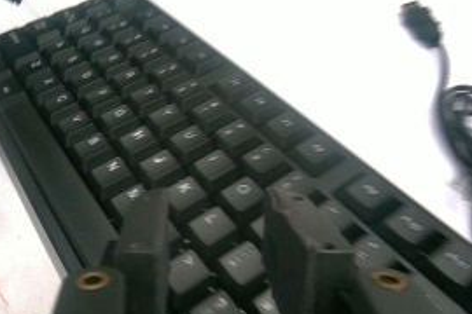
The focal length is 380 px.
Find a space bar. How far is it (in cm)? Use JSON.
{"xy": [86, 227], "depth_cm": 15.0}
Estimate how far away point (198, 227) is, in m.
0.144
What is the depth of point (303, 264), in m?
0.074
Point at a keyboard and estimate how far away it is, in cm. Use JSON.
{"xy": [124, 114], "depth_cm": 18.5}
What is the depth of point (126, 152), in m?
0.172
